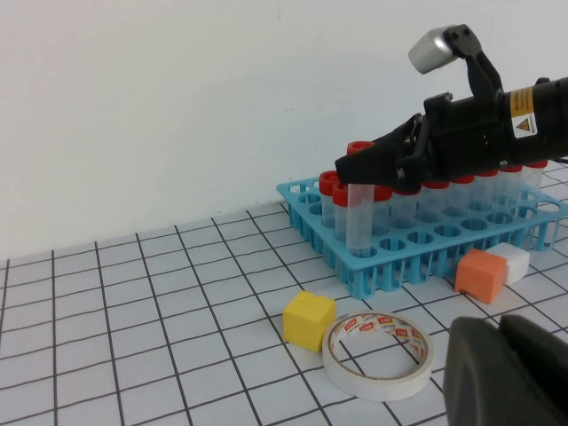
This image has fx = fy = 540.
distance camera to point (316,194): 63.4 cm.
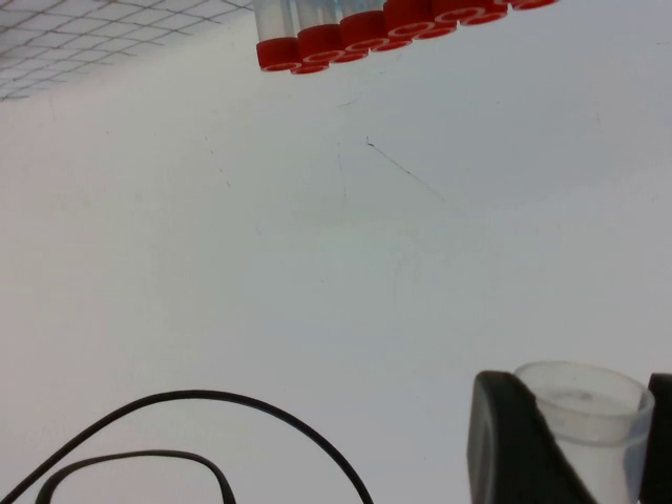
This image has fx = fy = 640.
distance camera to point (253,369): 79.2 cm.
